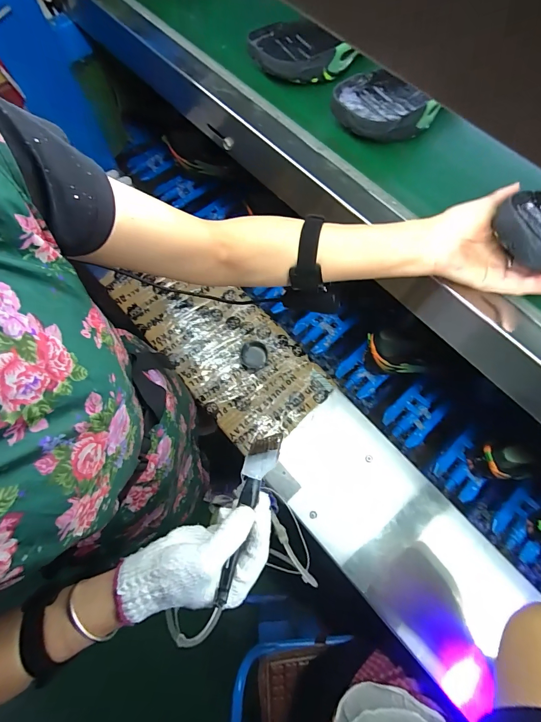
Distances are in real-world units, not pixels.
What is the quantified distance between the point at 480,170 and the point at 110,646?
8.275ft

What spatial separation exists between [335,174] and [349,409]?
1.458 ft

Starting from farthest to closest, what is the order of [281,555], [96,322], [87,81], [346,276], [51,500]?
[87,81]
[281,555]
[346,276]
[96,322]
[51,500]

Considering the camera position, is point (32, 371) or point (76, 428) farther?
point (76, 428)

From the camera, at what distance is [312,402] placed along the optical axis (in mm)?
729

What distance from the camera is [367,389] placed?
0.776 metres

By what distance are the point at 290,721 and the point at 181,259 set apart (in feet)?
3.097

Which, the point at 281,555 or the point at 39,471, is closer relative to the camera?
the point at 39,471

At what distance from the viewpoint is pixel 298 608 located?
1085 mm

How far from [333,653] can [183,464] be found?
0.586 metres

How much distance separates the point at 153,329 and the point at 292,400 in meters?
0.350

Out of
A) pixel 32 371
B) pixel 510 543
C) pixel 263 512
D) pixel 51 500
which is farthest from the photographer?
pixel 510 543

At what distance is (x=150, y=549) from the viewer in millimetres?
354

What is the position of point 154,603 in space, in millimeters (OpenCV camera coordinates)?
(-107, 223, 323)

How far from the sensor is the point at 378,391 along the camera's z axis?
3.113ft

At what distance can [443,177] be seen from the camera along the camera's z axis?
52.4cm

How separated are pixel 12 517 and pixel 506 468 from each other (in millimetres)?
725

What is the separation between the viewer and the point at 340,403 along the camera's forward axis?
72.9 centimetres

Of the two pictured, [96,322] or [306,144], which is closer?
[96,322]

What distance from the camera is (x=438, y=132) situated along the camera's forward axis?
472mm

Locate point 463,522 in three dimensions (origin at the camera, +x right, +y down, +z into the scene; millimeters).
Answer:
(358, 299, 653)

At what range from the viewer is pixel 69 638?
1.080 feet

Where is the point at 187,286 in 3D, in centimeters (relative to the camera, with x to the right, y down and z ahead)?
(-19.1, -17.2, 81.4)
